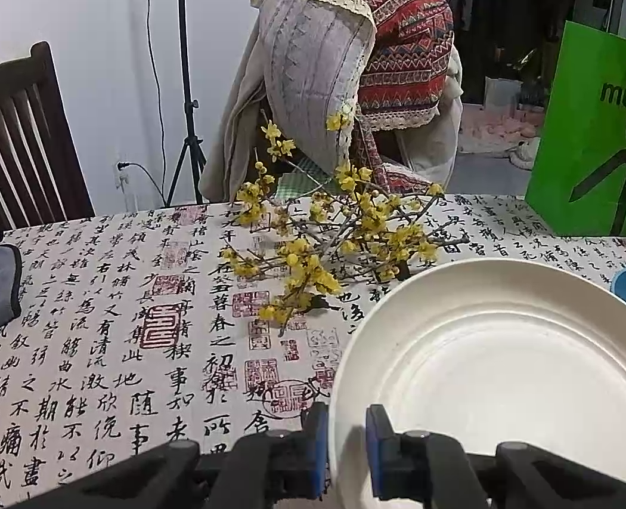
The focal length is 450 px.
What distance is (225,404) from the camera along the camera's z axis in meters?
0.33

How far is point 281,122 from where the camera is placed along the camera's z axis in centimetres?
101.8

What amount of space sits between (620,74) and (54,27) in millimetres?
1246

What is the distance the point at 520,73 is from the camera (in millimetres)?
3508

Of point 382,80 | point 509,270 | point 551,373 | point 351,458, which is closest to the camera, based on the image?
point 351,458

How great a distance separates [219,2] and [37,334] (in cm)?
148.6

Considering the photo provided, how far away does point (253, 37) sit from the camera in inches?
41.08

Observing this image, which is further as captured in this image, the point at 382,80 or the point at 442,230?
the point at 382,80

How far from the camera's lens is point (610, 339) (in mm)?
205

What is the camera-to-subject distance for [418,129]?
1.15 metres

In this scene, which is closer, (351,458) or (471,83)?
(351,458)

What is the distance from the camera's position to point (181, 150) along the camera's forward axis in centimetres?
171.1

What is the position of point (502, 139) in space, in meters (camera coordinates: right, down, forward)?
(1.417, -0.905, 3.115)

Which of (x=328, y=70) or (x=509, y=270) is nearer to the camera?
(x=509, y=270)

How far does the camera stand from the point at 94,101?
126.7 cm

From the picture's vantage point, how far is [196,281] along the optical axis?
45.4 centimetres

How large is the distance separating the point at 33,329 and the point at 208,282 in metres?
0.20

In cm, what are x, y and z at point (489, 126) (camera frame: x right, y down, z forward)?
(139.6, -106.1, 330.3)

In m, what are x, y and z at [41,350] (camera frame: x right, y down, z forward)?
(-0.266, 0.084, 0.368)

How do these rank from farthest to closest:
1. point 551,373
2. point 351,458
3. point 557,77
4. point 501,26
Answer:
1. point 501,26
2. point 557,77
3. point 551,373
4. point 351,458

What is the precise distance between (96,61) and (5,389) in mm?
1275

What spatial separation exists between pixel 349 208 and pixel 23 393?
359mm

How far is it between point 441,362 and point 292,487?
0.12 metres
